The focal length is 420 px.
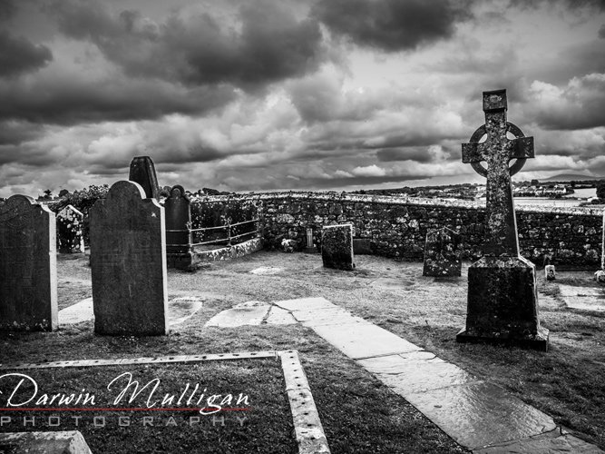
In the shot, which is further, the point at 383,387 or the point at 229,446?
the point at 383,387

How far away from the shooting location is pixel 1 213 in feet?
17.6

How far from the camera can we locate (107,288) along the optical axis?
5.20 m

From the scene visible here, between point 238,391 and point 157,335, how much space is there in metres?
2.19

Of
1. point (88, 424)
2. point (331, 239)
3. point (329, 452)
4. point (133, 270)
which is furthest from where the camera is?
point (331, 239)

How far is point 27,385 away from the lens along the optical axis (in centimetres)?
351

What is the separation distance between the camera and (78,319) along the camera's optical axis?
593 cm

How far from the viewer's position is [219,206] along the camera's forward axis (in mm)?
15558

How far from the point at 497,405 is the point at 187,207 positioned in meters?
9.31

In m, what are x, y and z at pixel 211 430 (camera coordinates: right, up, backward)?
(-0.58, -1.30, -2.73)

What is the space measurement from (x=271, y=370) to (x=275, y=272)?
6.51 metres

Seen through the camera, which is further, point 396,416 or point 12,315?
point 12,315

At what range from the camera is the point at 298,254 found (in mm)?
13201

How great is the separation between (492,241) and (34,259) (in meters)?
5.44

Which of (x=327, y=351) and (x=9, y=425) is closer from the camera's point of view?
(x=9, y=425)

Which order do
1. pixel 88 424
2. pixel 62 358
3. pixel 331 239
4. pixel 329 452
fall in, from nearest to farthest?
1. pixel 329 452
2. pixel 88 424
3. pixel 62 358
4. pixel 331 239

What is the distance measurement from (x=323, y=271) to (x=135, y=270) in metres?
5.73

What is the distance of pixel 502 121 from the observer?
476 cm

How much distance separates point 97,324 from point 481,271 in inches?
179

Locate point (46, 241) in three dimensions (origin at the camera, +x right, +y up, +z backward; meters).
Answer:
(-3.14, -0.17, -5.29)

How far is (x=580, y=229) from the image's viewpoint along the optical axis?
34.4 feet

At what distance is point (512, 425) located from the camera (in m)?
2.81

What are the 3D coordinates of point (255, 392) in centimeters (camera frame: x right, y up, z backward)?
(-36, -126, -325)
